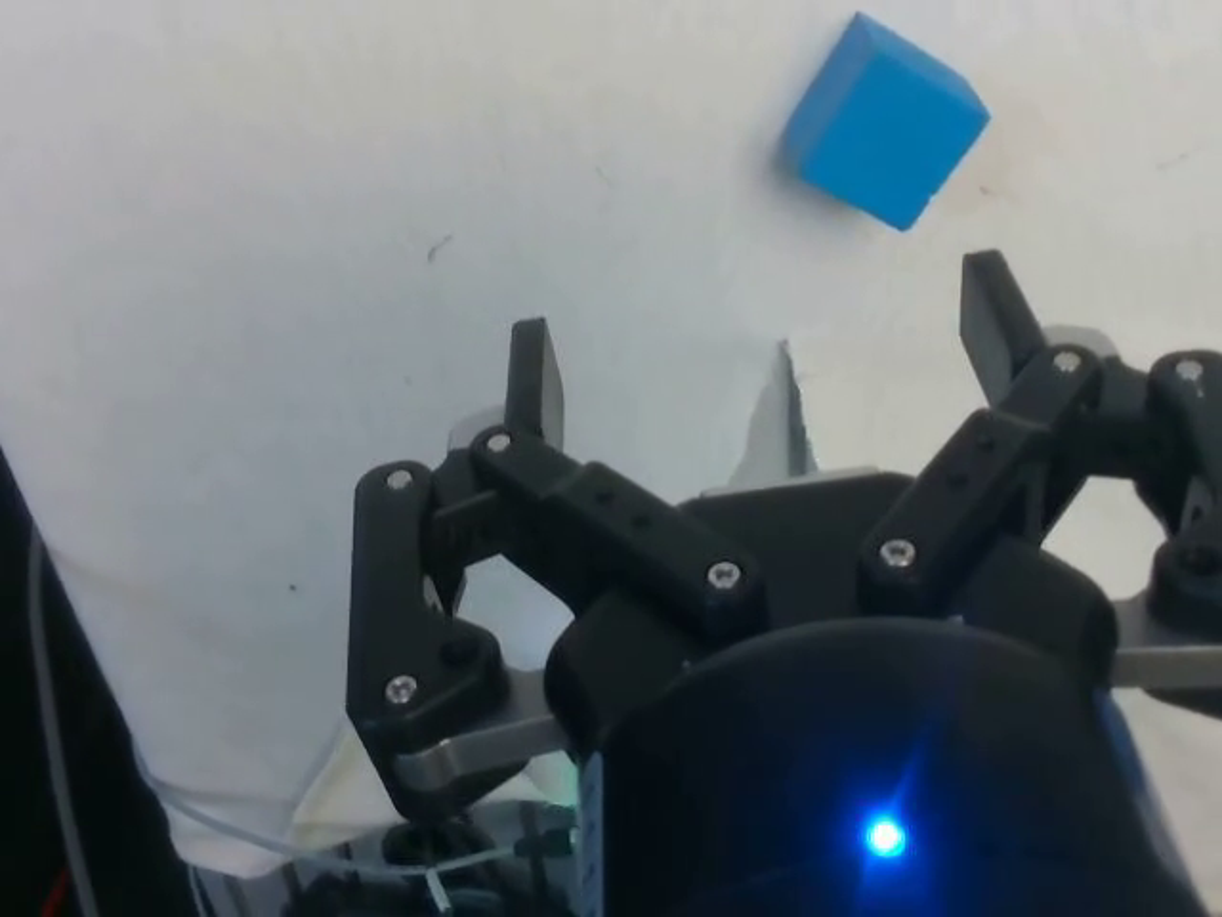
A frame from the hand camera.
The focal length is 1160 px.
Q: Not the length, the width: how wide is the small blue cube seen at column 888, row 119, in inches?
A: 2.4 in
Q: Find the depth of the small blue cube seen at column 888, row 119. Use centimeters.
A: 40.4 cm
